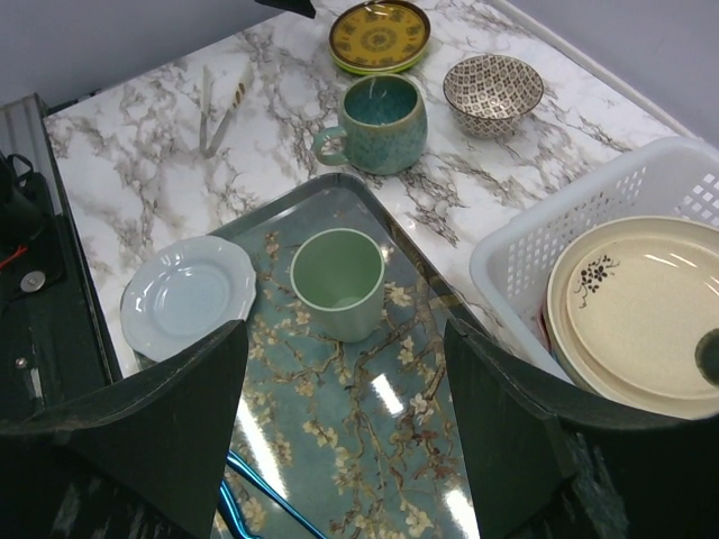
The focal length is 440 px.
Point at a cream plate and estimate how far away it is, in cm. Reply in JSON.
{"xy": [196, 286], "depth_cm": 48.2}
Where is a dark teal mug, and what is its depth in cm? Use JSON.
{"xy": [380, 129], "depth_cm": 47.8}
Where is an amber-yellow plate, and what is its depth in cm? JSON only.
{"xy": [380, 36], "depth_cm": 67.0}
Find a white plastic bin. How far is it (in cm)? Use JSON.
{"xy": [670, 176], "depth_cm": 41.7}
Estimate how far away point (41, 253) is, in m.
0.536
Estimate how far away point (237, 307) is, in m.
0.456
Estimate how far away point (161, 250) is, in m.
0.494
